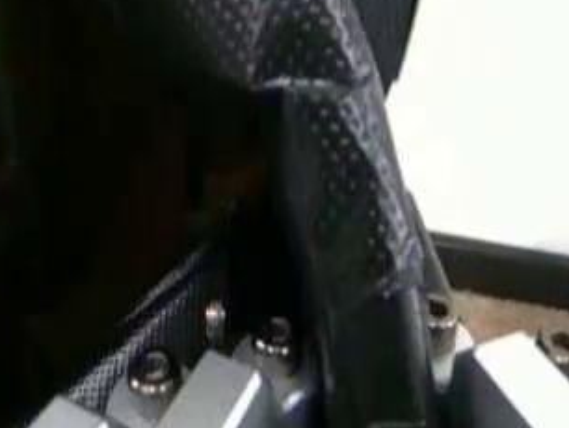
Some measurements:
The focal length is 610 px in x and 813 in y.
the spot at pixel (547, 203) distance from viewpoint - 54.7 cm
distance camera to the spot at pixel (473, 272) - 60.1 cm
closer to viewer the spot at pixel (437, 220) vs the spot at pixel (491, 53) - The spot at pixel (491, 53)
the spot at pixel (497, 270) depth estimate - 60.0 cm
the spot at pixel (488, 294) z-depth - 61.7 cm
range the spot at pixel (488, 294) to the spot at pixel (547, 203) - 10.1 cm
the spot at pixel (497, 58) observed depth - 46.4 cm
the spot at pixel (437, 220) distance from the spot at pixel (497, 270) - 8.5 cm
